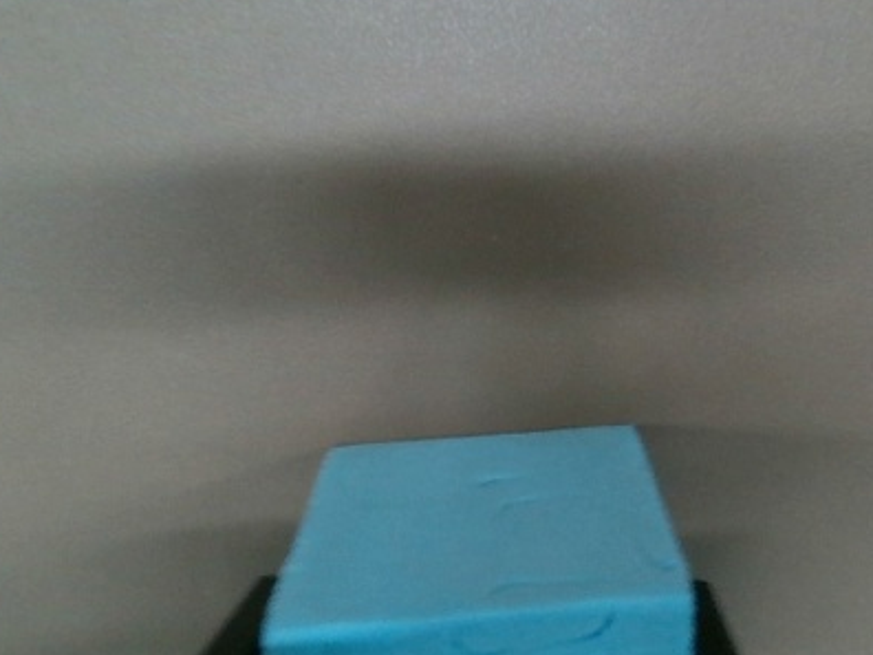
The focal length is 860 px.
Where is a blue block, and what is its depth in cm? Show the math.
Pixel: (479, 631)
Edges: (267, 620), (693, 620)
Apparent span = 693 - 267 = 426 px
Actual span ≈ 5.7 cm
Depth = focal length · actual span / apparent span = 860 · 5.7 / 426 = 11.5 cm
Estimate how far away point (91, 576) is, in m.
0.17
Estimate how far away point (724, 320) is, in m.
0.17
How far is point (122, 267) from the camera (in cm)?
15.8
